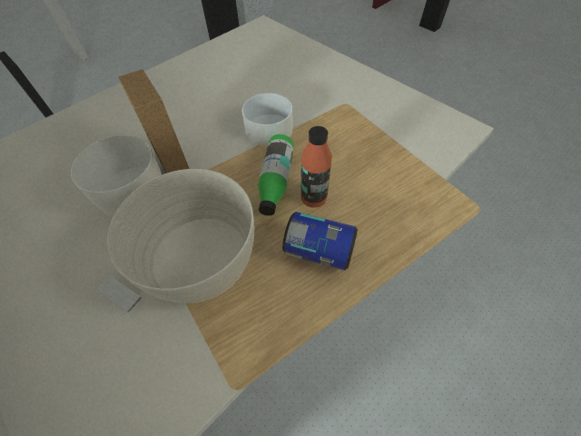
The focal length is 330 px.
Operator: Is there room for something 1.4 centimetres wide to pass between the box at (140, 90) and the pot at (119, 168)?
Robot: no
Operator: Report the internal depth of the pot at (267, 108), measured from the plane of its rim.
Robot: 5.6 centimetres
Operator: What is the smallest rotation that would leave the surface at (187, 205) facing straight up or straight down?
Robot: 73°
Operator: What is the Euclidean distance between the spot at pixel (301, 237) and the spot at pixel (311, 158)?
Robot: 12.8 centimetres
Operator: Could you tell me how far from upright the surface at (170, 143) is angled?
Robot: 0°
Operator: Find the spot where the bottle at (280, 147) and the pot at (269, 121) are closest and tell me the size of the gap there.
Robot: 1.9 centimetres
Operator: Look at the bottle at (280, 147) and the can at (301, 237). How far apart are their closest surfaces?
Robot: 4.0 centimetres
